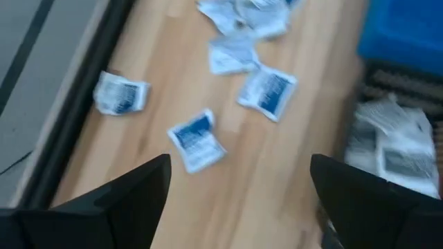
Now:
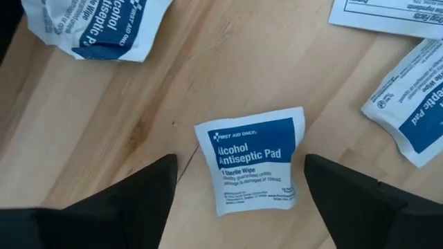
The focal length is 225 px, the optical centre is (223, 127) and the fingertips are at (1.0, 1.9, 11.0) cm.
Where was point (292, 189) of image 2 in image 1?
[218, 147]
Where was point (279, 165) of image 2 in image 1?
[208, 137]
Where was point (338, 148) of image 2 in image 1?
[236, 124]
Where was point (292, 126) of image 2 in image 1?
[206, 117]
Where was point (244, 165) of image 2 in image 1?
[194, 143]
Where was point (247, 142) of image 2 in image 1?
[191, 131]
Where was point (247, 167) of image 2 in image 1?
[195, 144]
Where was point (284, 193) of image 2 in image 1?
[215, 149]
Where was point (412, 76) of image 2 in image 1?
[254, 84]
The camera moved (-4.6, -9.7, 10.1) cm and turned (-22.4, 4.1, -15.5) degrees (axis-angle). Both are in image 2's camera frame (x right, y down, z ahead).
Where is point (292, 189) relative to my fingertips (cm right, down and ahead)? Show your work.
Same point in image 1: (218, 147)
Lens distortion: small
Corrected for the turn = (218, 147) rotated by (22.4, -4.1, 15.5) degrees = (208, 53)
Shift in y = 53 - 189 = -136 px
Pixels from centre = 53 - 127 = -74 px
Depth = (focal length × move down - pixels from centre × move ahead) / shift = (225 × (-9.7) - (-74) × 10.1) / (-136) = (-2182.5 - (-747.4)) / (-136) = -1435.1 / (-136) = 10.6 cm
Right of the camera = (x - centre x) × depth / focal length = (292 - 223) × 10.6 / 225 = 3.3 cm
Down from the camera = (y - centre y) × depth / focal length = (189 - 127) × 10.6 / 225 = 2.9 cm
Offset = (right, down, depth) - fingertips = (3.3, 2.9, 10.6) - (1.0, 1.9, 11.0) = (2.3, 1.0, -0.4) cm
Would closing now pinch that exact spot? maybe
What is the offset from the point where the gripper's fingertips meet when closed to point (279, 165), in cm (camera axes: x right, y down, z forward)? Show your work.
Same point in image 1: (208, 137)
Lens distortion: small
Corrected for the turn = (208, 137) rotated by (22.4, -4.1, 15.5) degrees = (200, 39)
Shift in y = 39 - 165 = -126 px
Pixels from centre = 39 - 127 = -88 px
Depth = (focal length × move down - pixels from centre × move ahead) / shift = (225 × (-9.7) - (-88) × 10.1) / (-126) = (-2182.5 - (-888.8)) / (-126) = -1293.7 / (-126) = 10.3 cm
Right of the camera = (x - centre x) × depth / focal length = (279 - 223) × 10.3 / 225 = 2.6 cm
Down from the camera = (y - centre y) × depth / focal length = (165 - 127) × 10.3 / 225 = 1.7 cm
Offset = (right, down, depth) - fingertips = (2.6, 1.7, 10.3) - (1.0, 1.9, 11.0) = (1.6, -0.2, -0.7) cm
Would closing now pinch that exact spot? yes
